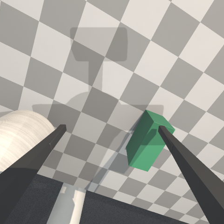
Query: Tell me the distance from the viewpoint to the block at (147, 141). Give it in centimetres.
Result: 16.2 centimetres
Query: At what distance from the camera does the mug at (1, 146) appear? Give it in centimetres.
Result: 12.8 centimetres
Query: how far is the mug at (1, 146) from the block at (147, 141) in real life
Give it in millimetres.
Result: 159 millimetres
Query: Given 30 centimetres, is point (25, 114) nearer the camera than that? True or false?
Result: true
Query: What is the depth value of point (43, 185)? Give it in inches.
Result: 51.9 inches
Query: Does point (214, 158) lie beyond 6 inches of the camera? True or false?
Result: true
